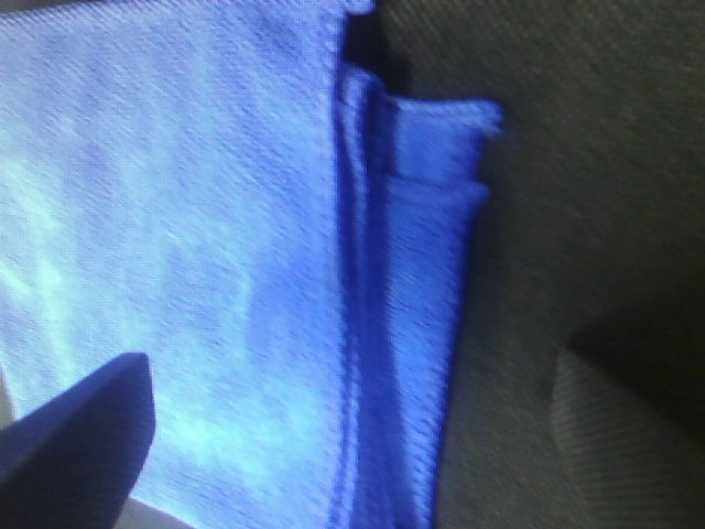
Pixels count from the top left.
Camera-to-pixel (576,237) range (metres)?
The depth is 0.107 meters.

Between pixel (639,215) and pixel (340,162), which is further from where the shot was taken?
It's pixel (340,162).

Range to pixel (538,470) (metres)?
Roughly 0.126 meters from the viewpoint.

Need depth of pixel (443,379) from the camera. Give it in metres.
Estimated at 0.130 meters.

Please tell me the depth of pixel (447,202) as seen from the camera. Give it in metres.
Roughly 0.117 meters.

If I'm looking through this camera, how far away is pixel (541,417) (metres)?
It's about 0.122 meters away.

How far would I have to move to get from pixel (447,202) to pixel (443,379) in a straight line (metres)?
I get 0.043 meters.

